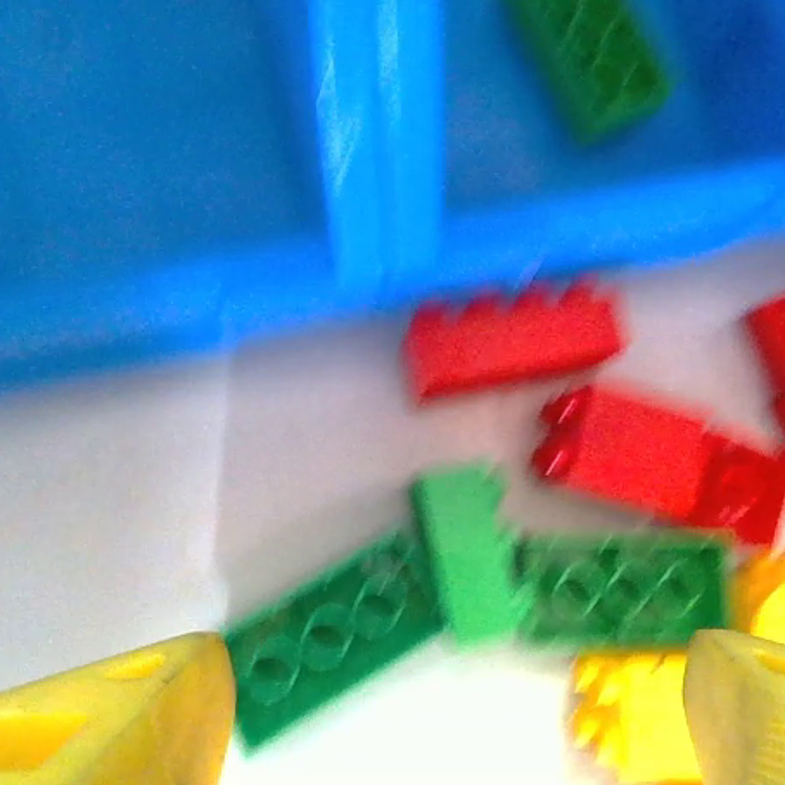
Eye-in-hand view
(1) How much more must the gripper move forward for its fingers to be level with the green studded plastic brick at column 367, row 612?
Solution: roughly 76 mm
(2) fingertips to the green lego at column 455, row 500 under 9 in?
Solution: yes
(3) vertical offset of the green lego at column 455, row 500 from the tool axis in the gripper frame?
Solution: down by 30 mm
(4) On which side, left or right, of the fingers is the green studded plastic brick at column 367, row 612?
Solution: left
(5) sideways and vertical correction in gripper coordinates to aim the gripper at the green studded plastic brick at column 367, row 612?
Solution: left by 24 mm, down by 59 mm
